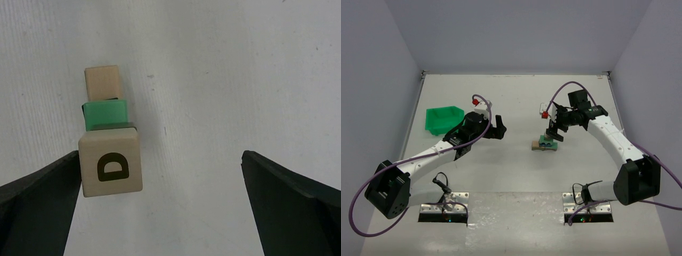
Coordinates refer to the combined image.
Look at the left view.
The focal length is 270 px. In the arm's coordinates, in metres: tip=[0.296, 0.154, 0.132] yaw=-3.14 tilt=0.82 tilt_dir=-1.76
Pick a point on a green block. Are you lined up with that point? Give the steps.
Green block: at (106, 114)
Where the gripper would land if lowered vertically: (140, 125)
Error right in the picture: about -0.033 m
Error up in the picture: about 0.018 m
Picture right, in the arm's axes = (cos(yaw), sin(yaw)) = (cos(-3.14), sin(-3.14)) = (-1.000, -0.002)
Picture up, in the arm's axes = (-sin(yaw), cos(yaw)) = (0.002, -1.000)
Move = error right * picture right + error up * picture up = -0.033 * (-1.000, -0.002) + 0.018 * (0.002, -1.000) = (0.033, -0.018) m
New position = tip + move = (0.296, 0.154) + (0.033, -0.018) = (0.329, 0.136) m
Distance to move = sqrt(0.033^2 + (-0.018)^2) = 0.038 m
Lined up (within 0.02 m)? 0.038 >= 0.02, so no
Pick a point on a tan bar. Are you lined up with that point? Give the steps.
Tan bar: at (102, 81)
Where the gripper would land if lowered vertically: (140, 125)
Error right in the picture: about -0.037 m
Error up in the picture: about 0.044 m
Picture right, in the arm's axes = (cos(yaw), sin(yaw)) = (cos(-3.14), sin(-3.14)) = (-1.000, -0.002)
Picture up, in the arm's axes = (-sin(yaw), cos(yaw)) = (0.002, -1.000)
Move = error right * picture right + error up * picture up = -0.037 * (-1.000, -0.002) + 0.044 * (0.002, -1.000) = (0.037, -0.044) m
New position = tip + move = (0.296, 0.154) + (0.037, -0.044) = (0.333, 0.110) m
Distance to move = sqrt(0.037^2 + (-0.044)^2) = 0.057 m
Lined up (within 0.02 m)? 0.057 >= 0.02, so no
